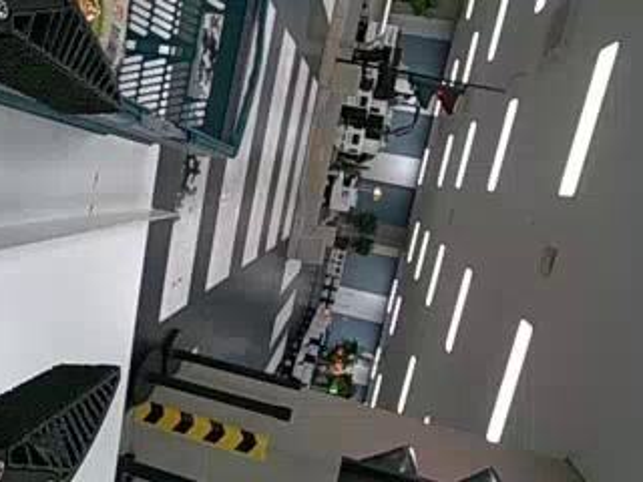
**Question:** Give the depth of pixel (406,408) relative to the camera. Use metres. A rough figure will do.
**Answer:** Its depth is about 8.5m.

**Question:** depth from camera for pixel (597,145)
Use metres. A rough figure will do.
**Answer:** Around 3.6m.

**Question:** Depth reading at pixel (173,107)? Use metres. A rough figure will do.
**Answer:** About 0.4m from the camera.

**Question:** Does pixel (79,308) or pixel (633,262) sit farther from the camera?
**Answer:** Looks like pixel (633,262).

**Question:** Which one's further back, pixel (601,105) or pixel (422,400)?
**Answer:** Pixel (422,400) is deeper.

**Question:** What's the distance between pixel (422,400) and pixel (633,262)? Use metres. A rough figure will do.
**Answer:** roughly 5.1m

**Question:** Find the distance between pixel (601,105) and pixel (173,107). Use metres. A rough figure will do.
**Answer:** I'd say 4.1m.

